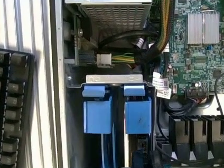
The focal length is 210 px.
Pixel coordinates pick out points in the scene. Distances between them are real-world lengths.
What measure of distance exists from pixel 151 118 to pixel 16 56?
221 mm

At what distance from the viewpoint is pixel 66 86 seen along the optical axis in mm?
157

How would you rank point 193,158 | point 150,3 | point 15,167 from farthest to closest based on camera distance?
point 15,167 → point 193,158 → point 150,3

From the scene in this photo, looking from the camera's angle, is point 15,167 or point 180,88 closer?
point 180,88

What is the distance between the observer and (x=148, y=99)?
167 mm

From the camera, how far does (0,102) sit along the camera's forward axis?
306 millimetres

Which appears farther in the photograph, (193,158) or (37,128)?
(37,128)

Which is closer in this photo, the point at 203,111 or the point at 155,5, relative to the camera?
the point at 155,5

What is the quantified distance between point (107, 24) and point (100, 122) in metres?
0.105

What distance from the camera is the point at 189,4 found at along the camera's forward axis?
0.288m

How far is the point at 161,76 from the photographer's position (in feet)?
0.802

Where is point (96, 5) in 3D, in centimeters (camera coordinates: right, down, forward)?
(-1.1, -5.7, 15.5)

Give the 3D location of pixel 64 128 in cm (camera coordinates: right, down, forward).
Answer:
(-3.5, 3.3, 15.5)

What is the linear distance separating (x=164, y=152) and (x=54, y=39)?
0.163 m

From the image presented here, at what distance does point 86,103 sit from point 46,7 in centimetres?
22.4

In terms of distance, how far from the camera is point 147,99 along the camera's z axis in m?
0.169

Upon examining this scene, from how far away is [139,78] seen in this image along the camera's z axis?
0.163 m

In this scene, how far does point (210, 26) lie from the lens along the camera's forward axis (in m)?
0.276

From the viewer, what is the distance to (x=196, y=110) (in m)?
0.309

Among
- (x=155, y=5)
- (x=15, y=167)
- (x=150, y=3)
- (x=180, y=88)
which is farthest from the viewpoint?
(x=15, y=167)

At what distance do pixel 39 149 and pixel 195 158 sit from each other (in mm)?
245

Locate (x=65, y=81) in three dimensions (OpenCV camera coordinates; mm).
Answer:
(-34, -2, 156)

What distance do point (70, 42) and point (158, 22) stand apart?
6.05 inches
